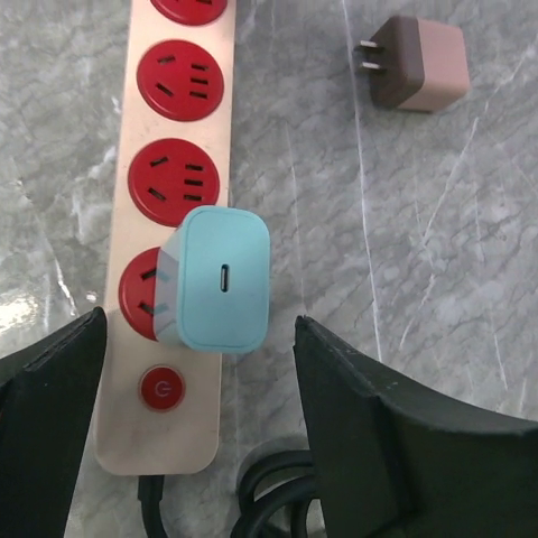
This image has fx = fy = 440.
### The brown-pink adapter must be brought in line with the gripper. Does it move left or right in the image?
Left

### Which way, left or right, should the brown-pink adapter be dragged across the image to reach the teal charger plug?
Left

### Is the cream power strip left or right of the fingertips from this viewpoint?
Left

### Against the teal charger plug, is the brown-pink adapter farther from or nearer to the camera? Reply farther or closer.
Farther

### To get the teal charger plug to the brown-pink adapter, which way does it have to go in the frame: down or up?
Up

